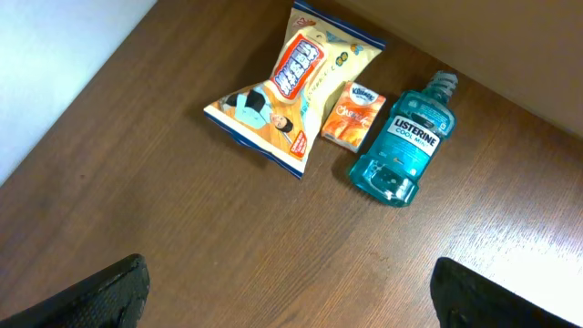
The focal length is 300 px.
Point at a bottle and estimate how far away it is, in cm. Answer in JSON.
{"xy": [387, 169], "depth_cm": 34.3}
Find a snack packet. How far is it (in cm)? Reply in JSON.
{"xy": [270, 114], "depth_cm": 32.3}
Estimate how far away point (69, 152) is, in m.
0.41
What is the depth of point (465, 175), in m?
0.37
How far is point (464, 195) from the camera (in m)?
0.36
